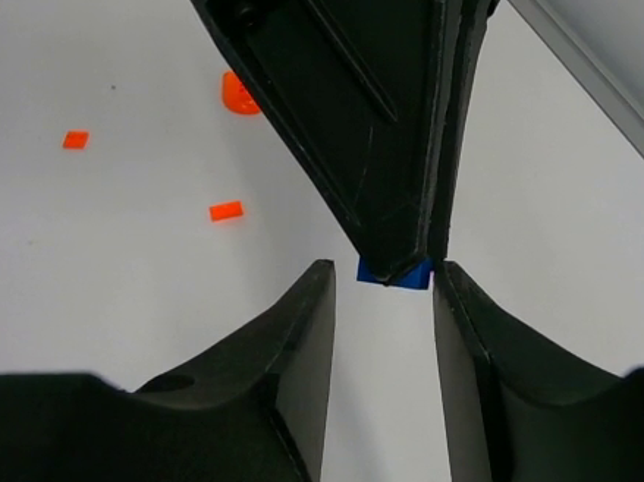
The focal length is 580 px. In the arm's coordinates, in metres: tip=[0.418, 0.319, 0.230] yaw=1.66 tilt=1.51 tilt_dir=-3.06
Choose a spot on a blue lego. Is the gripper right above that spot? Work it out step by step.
Blue lego: pixel (417, 279)
Going straight down, the gripper lands at: (382, 278)
Error right in the picture ~ 0.007 m
Error up in the picture ~ -0.008 m
Picture right, in the arm's axes = (cos(yaw), sin(yaw)) = (cos(1.66), sin(1.66)) = (-0.089, 0.996)
Picture up, in the arm's axes = (-sin(yaw), cos(yaw)) = (-0.996, -0.089)
Move = error right * picture right + error up * picture up = 0.007 * (-0.089, 0.996) + (-0.008) * (-0.996, -0.089) = (0.007, 0.008) m
New position = tip + move = (0.418, 0.319) + (0.007, 0.008) = (0.425, 0.327) m
Length of the move = sqrt(0.007**2 + 0.008**2) = 0.011 m
Lined up (within 0.02 m)? 0.011 < 0.02, so yes
